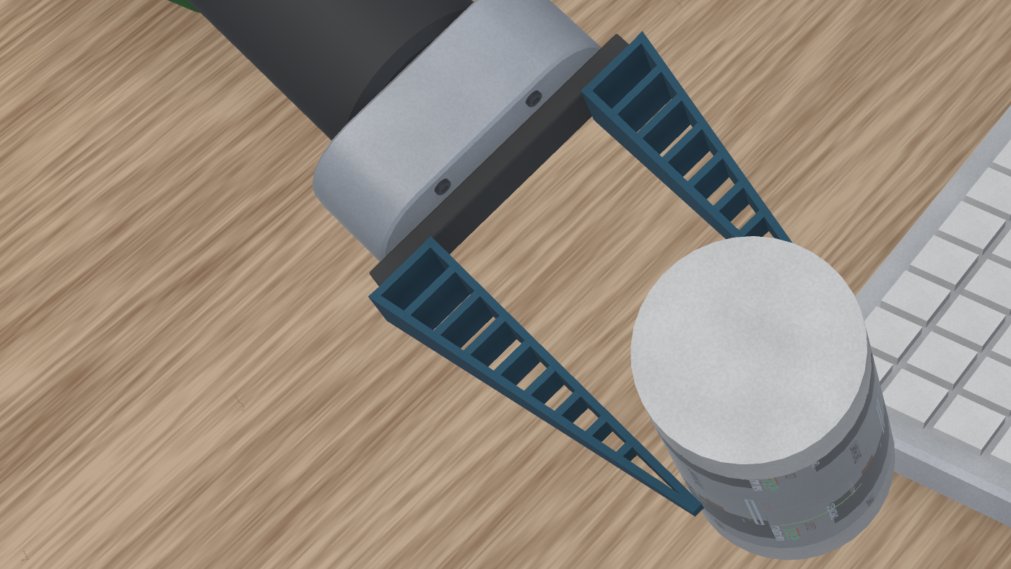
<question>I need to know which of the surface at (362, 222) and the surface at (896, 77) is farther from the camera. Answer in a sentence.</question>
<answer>When the surface at (362, 222) and the surface at (896, 77) are compared by camera distance, the farther is the surface at (896, 77).</answer>
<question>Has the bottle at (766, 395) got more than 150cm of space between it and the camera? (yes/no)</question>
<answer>No</answer>
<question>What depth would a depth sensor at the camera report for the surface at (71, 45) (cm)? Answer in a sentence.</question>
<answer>Along the camera's viewing axis, the surface at (71, 45) is 103.3cm out.</answer>
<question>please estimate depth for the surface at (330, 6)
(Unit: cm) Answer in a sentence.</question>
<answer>The estimated depth of the surface at (330, 6) from the camera is 81.0cm.</answer>
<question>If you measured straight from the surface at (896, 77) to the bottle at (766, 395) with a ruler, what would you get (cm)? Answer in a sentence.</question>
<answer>The vector from the surface at (896, 77) to the bottle at (766, 395) has a length of 34.6cm.</answer>
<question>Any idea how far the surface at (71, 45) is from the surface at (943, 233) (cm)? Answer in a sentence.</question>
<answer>The segment joining the surface at (71, 45) and the surface at (943, 233) has a length of 30.7cm.</answer>
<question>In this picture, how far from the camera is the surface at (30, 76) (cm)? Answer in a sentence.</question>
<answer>The camera sees the surface at (30, 76) at a depth of 102.2cm.</answer>
